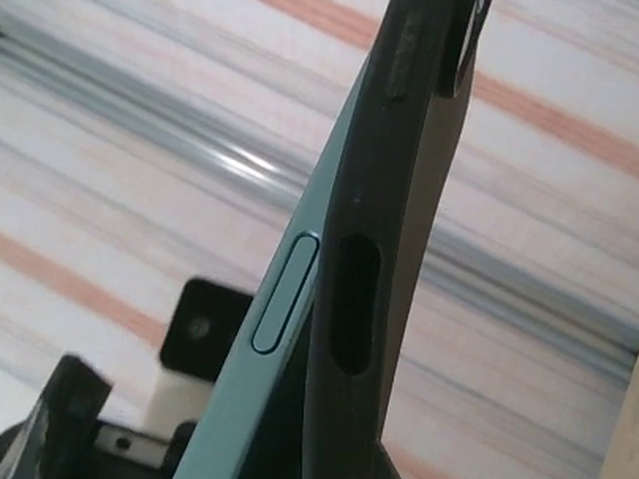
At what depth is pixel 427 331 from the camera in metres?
0.77

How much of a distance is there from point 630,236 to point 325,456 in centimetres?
62.0

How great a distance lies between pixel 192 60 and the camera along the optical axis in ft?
2.41

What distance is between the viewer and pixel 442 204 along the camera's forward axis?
72.9 cm

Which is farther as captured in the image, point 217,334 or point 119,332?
point 119,332

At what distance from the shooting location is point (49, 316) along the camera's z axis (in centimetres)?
75.9

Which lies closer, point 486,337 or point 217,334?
point 217,334

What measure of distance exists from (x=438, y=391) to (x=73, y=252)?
48.7cm

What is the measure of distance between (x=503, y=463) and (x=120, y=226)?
556 mm

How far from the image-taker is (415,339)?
76.9 cm

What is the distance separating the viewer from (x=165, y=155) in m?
0.85

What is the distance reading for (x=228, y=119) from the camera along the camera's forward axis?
2.644 feet

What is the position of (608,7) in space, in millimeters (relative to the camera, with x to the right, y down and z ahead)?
(196, -158, 421)

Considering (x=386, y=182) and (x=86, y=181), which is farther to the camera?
(x=86, y=181)

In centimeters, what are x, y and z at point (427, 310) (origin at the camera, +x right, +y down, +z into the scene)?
(13.7, 9.0, 78.3)

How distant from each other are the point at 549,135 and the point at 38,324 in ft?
2.01

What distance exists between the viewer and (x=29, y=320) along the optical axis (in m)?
0.76

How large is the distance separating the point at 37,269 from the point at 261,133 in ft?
1.08

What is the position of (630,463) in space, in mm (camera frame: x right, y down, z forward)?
(309, 223, 603)

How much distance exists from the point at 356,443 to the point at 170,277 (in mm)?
742

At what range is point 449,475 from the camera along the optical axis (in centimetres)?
70.8

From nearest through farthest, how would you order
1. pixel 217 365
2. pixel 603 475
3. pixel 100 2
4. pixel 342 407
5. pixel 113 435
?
pixel 342 407 < pixel 113 435 < pixel 217 365 < pixel 603 475 < pixel 100 2

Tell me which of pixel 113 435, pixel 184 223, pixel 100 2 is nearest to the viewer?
pixel 113 435
